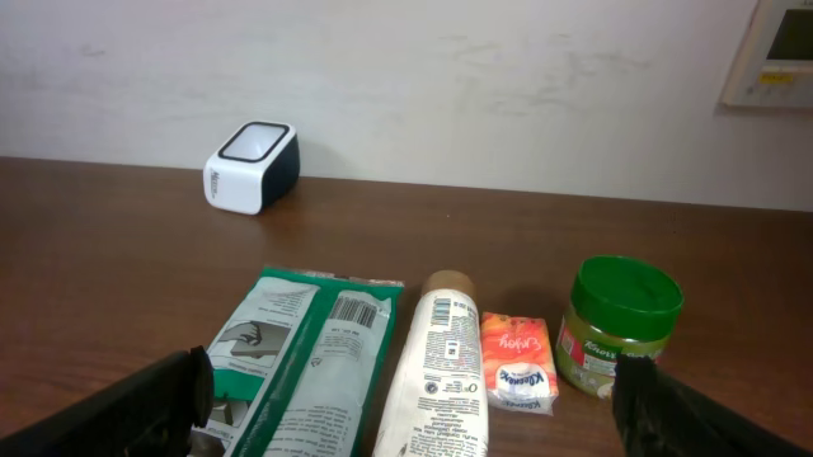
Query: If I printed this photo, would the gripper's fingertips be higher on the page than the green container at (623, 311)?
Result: no
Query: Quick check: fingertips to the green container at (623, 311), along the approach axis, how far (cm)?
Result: 14
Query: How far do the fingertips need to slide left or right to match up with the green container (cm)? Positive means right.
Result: 14
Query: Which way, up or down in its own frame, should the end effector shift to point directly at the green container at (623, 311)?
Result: down
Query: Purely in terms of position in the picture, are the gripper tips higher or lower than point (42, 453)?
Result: higher
